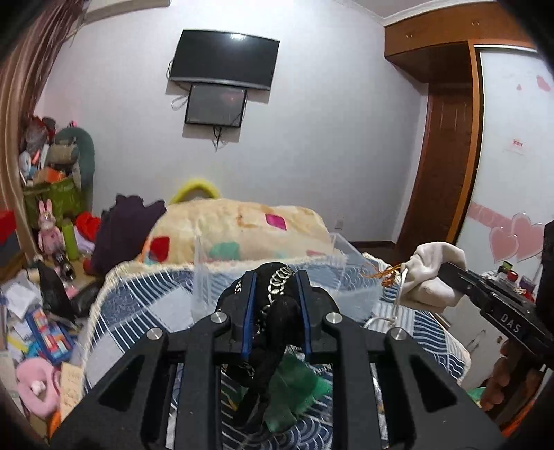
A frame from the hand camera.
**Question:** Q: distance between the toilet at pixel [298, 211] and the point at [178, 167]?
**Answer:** I don't see any toilet in this image.

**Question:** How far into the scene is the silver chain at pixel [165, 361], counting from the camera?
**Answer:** The camera can't see the silver chain from here.

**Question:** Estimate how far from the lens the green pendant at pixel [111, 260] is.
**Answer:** I don't see a green pendant.

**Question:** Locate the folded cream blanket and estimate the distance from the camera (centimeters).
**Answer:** [242, 228], 74 cm

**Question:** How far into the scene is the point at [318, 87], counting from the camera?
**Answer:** 142 cm

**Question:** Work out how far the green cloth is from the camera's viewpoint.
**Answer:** 14 cm

